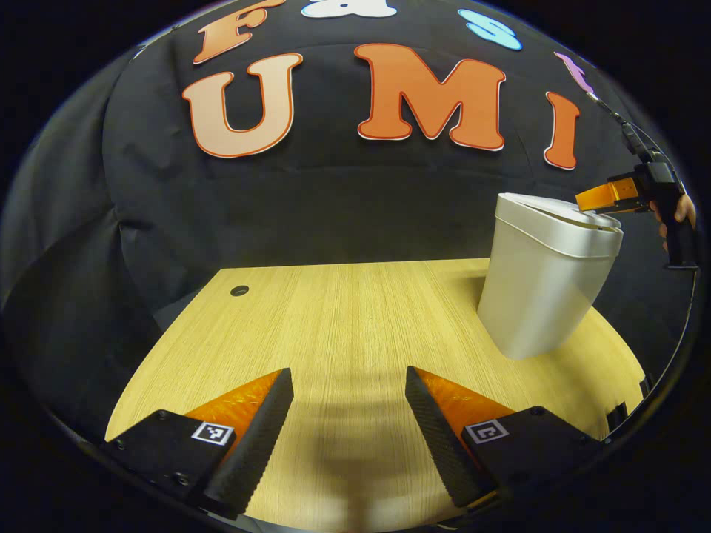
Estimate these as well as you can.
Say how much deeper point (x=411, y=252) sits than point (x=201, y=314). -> around 14.2 centimeters
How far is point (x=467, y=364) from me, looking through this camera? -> around 36.2 centimeters
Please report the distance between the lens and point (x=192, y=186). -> around 47.5 centimeters
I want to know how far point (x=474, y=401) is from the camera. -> around 9.0 centimeters
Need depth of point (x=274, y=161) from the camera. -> around 46.6 centimeters
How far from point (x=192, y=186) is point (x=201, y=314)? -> around 37.4 centimeters
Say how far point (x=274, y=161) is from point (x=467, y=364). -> around 61.8 centimeters
